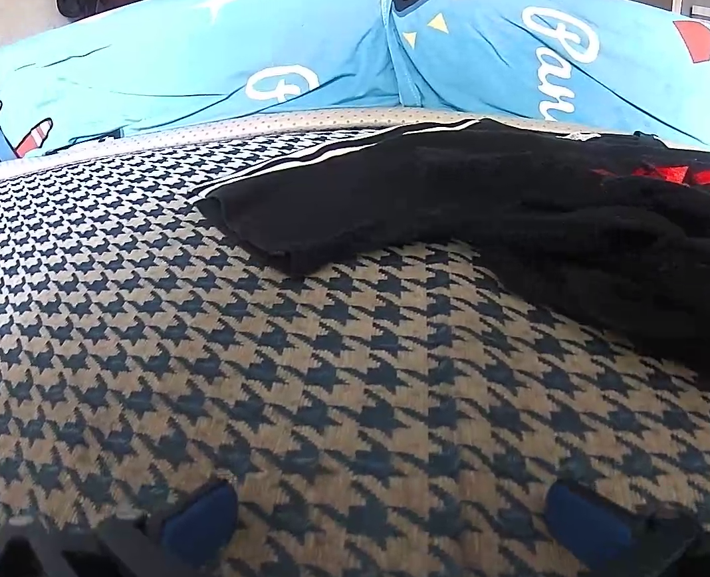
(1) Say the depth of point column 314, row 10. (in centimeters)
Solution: Around 45.9cm.
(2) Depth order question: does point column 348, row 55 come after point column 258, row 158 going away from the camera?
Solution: Yes.
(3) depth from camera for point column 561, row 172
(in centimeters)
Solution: Around 24.3cm.
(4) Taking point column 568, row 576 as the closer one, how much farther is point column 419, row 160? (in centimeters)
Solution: Around 22.5cm.
